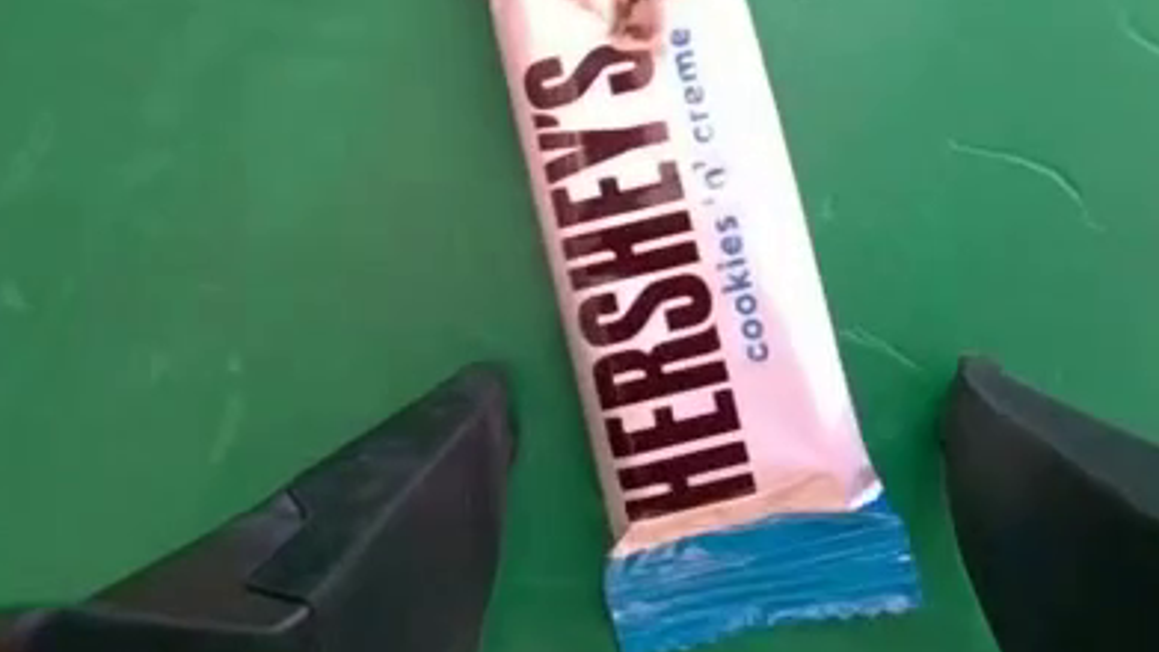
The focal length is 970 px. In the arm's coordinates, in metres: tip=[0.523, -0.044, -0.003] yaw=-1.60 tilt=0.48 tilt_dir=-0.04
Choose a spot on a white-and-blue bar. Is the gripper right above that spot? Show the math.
White-and-blue bar: pixel (677, 241)
Where the gripper would land: (736, 406)
Gap right in the picture ~ -0.008 m
Gap up in the picture ~ 0.018 m
Picture right, in the arm's axes = (cos(yaw), sin(yaw)) = (cos(-1.60), sin(-1.60)) = (-0.029, -1.000)
Picture up, in the arm's axes = (-sin(yaw), cos(yaw)) = (1.000, -0.029)
Move = gap right * picture right + gap up * picture up = -0.008 * (-0.029, -1.000) + 0.018 * (1.000, -0.029) = (0.018, 0.007) m
New position = tip + move = (0.523, -0.044) + (0.018, 0.007) = (0.541, -0.037) m
Distance to move = sqrt(0.018**2 + 0.007**2) = 0.019 m
Lined up (within 0.02 m)? 0.019 < 0.02, so yes
